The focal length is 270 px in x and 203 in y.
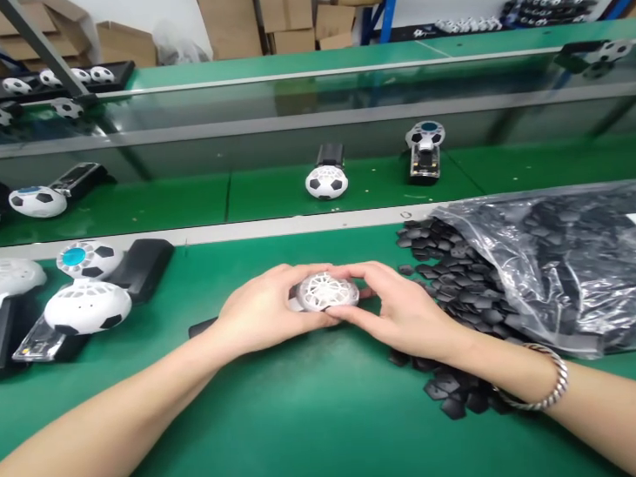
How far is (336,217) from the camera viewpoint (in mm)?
414

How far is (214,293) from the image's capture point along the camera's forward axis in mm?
316

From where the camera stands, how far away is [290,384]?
9.67 inches

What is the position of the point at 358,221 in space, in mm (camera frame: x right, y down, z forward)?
(59, -31, 402)

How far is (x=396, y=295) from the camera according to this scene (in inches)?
8.74

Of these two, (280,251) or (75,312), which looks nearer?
(75,312)

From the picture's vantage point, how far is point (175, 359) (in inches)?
7.44

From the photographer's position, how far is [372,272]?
0.773 ft

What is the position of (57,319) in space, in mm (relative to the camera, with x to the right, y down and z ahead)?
(-227, 94, 218)

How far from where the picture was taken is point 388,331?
0.728 feet

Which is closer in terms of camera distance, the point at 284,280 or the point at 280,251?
the point at 284,280

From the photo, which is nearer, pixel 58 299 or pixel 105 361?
pixel 58 299

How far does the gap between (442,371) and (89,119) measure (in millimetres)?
1086

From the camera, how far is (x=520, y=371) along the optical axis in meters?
0.195

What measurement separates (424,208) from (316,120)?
5.319ft

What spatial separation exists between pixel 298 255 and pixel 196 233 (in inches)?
6.53

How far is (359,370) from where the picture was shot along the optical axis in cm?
25.4

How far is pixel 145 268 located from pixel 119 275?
1.26 inches

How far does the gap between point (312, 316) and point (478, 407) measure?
175mm

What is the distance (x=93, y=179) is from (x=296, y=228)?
41.0cm

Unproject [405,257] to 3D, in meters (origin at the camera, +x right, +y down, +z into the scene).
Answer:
(0.111, 0.032, 0.351)
